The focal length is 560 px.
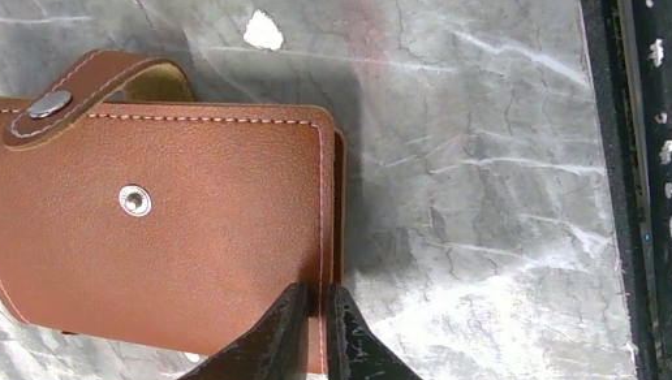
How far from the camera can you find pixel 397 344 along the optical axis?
0.534ft

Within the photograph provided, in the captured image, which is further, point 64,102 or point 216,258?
point 216,258

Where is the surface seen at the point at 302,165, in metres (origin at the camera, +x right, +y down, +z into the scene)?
(-0.008, -0.006, 0.136)

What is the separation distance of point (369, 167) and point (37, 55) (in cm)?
10.0

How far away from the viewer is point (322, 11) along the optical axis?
138mm

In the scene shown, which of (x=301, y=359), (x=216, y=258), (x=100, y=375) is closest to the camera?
(x=301, y=359)

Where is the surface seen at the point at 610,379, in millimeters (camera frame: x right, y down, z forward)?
(75, 52, 149)

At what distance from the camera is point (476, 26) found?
0.426ft

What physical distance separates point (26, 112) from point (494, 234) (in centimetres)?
11.5

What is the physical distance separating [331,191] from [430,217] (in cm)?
2.9

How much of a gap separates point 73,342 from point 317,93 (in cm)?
13.0

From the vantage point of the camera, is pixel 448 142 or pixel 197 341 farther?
pixel 197 341

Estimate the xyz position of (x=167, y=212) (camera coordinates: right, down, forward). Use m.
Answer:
(-0.044, 0.006, 0.148)

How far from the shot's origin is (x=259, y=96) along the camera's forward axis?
0.15 metres

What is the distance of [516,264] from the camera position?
145 mm

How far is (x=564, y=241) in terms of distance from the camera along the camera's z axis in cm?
14.0

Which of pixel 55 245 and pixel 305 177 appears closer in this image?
pixel 305 177

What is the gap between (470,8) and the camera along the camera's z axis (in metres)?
0.13

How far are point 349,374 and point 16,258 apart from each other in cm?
12.2

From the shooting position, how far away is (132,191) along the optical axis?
14.7 cm

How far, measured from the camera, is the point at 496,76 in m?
0.13

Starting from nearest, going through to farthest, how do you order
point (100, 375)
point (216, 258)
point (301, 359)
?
point (301, 359), point (216, 258), point (100, 375)

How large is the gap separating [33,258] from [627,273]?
0.16 meters
